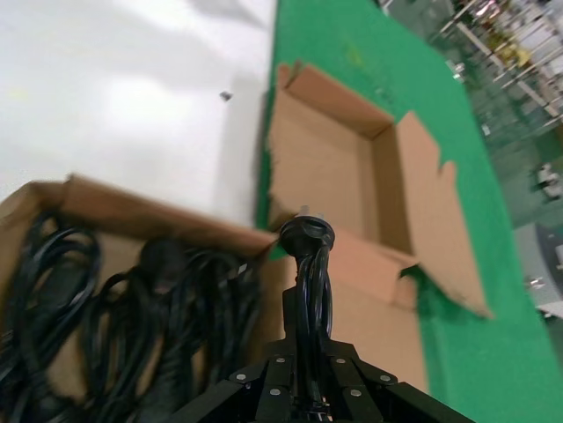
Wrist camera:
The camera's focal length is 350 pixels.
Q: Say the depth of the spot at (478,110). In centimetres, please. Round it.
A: approx. 348 centimetres
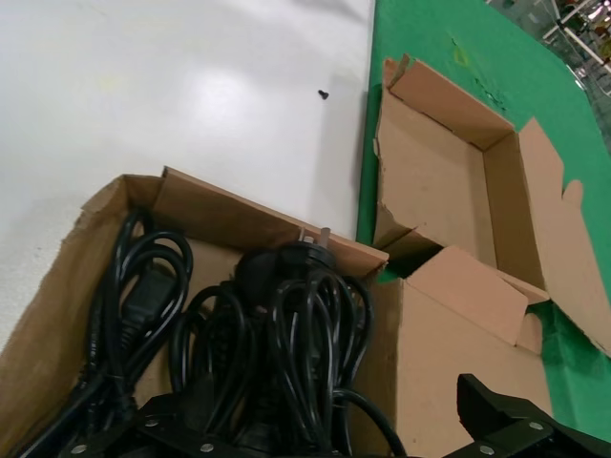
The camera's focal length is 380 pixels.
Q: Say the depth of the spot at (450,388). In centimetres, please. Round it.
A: approx. 30 centimetres
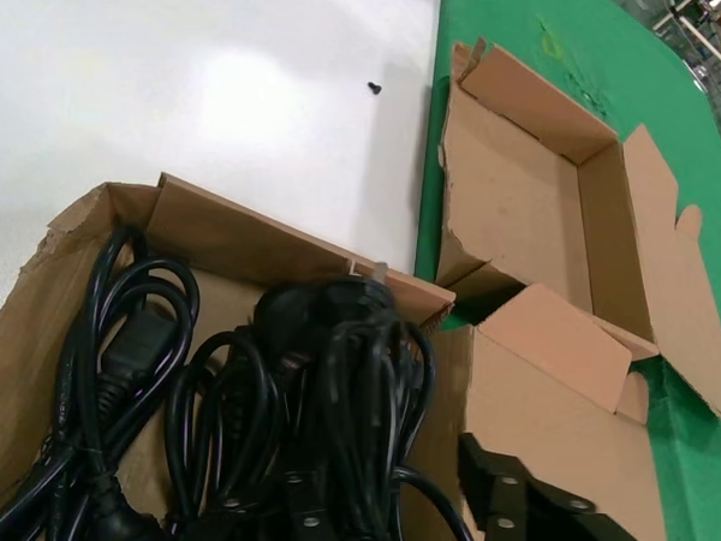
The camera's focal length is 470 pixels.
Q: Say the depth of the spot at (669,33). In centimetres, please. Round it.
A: approx. 390 centimetres
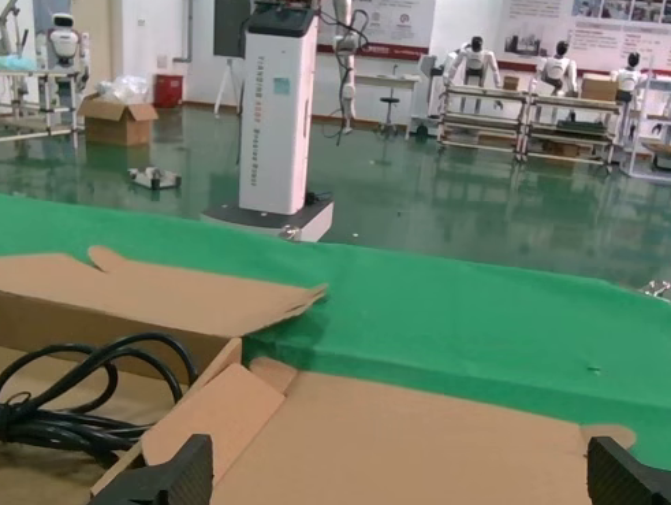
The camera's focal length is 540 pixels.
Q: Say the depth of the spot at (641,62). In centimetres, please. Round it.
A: approx. 593 centimetres
